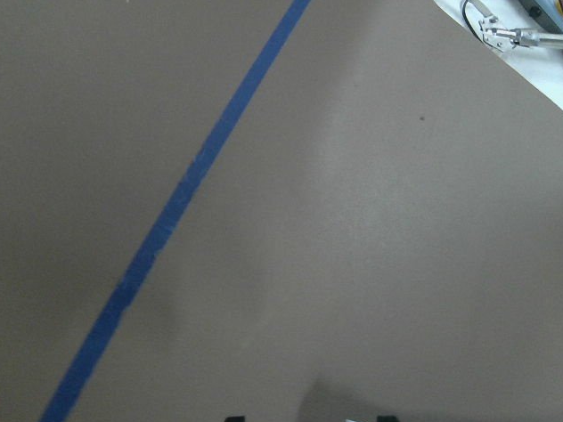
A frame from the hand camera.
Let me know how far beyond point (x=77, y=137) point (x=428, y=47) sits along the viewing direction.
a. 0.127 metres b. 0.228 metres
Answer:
a
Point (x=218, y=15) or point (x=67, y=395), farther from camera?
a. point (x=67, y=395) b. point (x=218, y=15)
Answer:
b
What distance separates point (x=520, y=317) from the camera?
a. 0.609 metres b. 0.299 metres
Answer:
b
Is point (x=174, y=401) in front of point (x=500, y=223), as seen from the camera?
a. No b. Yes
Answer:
b
